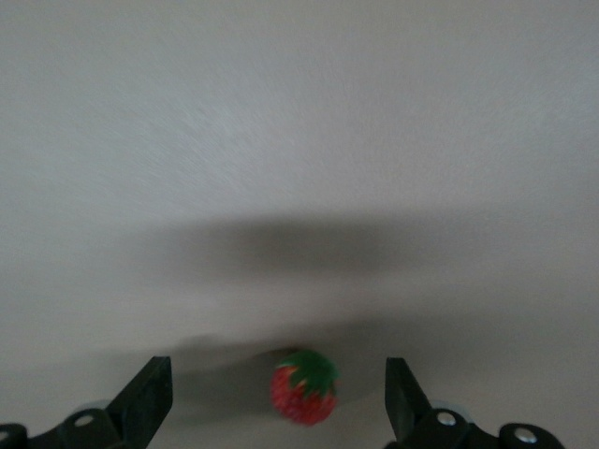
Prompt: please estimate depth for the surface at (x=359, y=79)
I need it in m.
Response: The camera is 0.176m from the surface at (x=359, y=79).

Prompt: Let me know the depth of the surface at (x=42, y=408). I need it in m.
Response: It's roughly 0.174m from the lens.

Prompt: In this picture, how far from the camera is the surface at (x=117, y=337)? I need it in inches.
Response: I'd estimate 6.9in.

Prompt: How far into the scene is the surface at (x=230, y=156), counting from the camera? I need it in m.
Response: Looks like 0.173m.

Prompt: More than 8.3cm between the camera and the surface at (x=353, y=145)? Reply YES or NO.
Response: YES

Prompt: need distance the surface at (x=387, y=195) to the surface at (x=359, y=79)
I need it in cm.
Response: I'd say 5.8cm.

